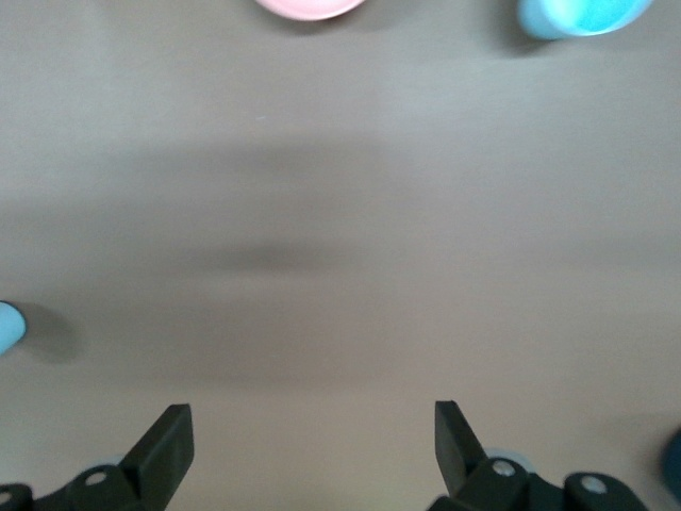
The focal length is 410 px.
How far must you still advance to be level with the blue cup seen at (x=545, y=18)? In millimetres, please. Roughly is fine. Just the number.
190
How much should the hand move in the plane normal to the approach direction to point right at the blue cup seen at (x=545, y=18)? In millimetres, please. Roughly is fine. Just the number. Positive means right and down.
(175, -231)
